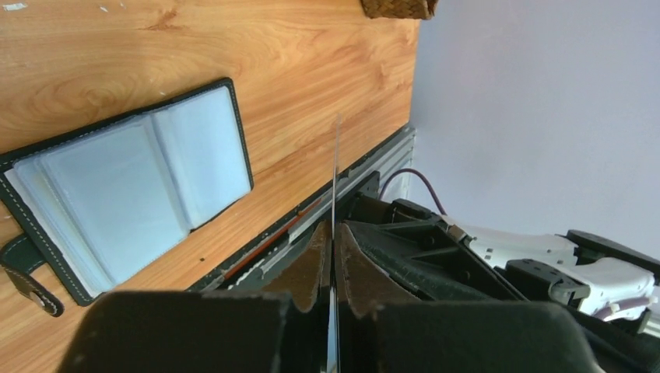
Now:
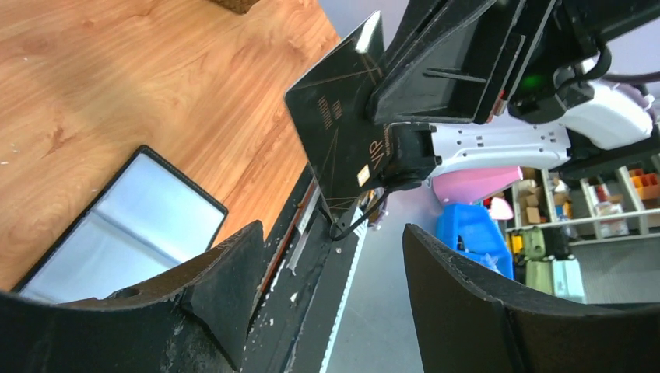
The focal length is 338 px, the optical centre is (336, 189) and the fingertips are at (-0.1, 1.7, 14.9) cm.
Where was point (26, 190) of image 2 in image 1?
[103, 51]
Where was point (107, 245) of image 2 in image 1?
[141, 159]
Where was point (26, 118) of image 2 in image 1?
out of view
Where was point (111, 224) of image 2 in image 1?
[157, 140]
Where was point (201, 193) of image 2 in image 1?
[245, 155]
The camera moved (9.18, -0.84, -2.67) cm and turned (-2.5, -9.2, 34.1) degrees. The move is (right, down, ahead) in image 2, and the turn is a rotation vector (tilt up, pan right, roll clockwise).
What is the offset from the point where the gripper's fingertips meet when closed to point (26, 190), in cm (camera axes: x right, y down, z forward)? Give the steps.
Match in image 1: (103, 51)
Lens distortion: small
Corrected for the turn = (103, 51) rotated by (2.5, 9.2, -34.1) degrees = (135, 176)
Disparity in x = 135 - 26 = 109 px
Pixels from centre = 135 - 336 = -201 px
Depth = (focal length * move right - pixels from centre * move ahead) / disparity = (338 * 9.18 - (-201) * (-2.67)) / 109 = (3102.84 - 536.67) / 109 = 2566.17 / 109 = 23.5 cm
Right of the camera ~ -21.9 cm
Down from the camera ~ 0.1 cm
Offset = (right, down, depth) - fingertips = (-21.9, 0.1, 23.5) - (-0.1, 1.7, 14.9) = (-21.8, -1.6, 8.6) cm
Between the fingers? no
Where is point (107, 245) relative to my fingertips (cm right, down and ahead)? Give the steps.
Match in image 1: (141, 159)
Lens distortion: small
Corrected for the turn = (141, 159) rotated by (2.5, 9.2, -34.1) degrees = (216, 239)
Disparity in x = 216 - 107 = 109 px
Pixels from centre = 216 - 336 = -120 px
Depth = (focal length * move right - pixels from centre * move ahead) / disparity = (338 * 9.18 - (-120) * (-2.67)) / 109 = (3102.84 - 320.4) / 109 = 2782.44 / 109 = 25.5 cm
Right of the camera ~ -17.5 cm
Down from the camera ~ 4.3 cm
Offset = (right, down, depth) - fingertips = (-17.5, 4.3, 25.5) - (-0.1, 1.7, 14.9) = (-17.4, 2.6, 10.6) cm
Between the fingers? no
